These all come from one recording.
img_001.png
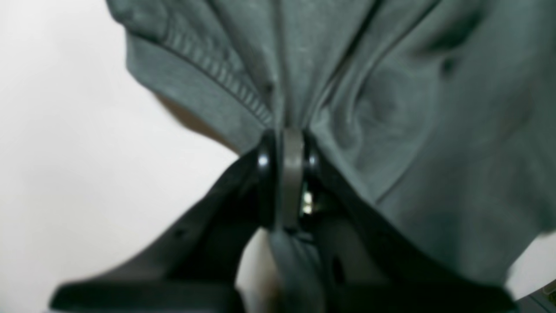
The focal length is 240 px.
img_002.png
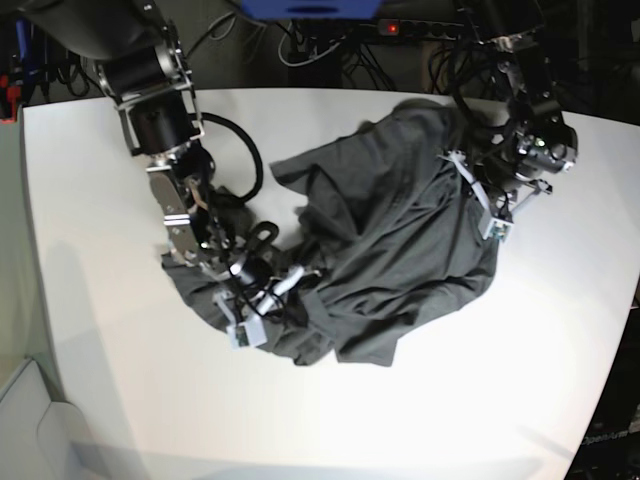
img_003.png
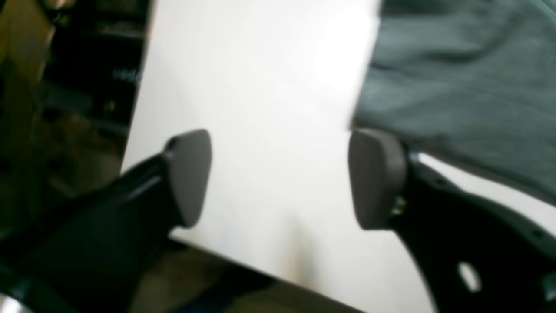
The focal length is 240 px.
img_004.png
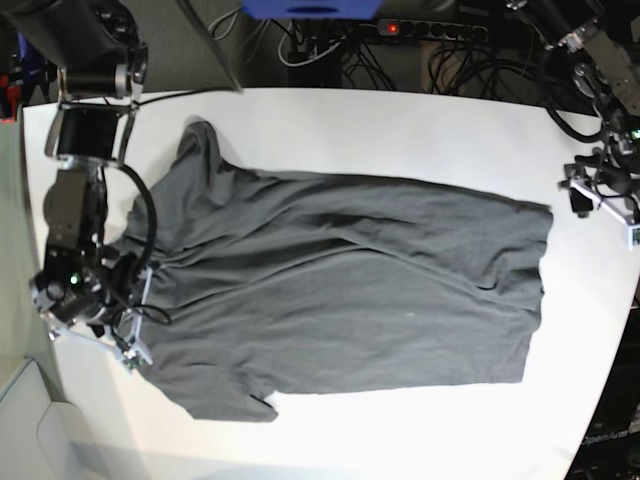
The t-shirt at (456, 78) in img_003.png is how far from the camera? 18.6 cm or so.
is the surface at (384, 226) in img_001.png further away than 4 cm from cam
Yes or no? Yes.
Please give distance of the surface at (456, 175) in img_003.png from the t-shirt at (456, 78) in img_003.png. Approximately 7.7 cm.
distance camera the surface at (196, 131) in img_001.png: About 12.7 cm from the camera.
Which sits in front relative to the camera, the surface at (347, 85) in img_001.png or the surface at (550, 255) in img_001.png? I'd say the surface at (347, 85) in img_001.png.
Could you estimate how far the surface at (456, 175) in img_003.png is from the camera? It's about 18.4 cm away.
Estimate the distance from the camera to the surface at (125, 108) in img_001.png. That's 12.6 cm.
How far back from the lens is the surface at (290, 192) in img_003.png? It's about 21.1 cm away.
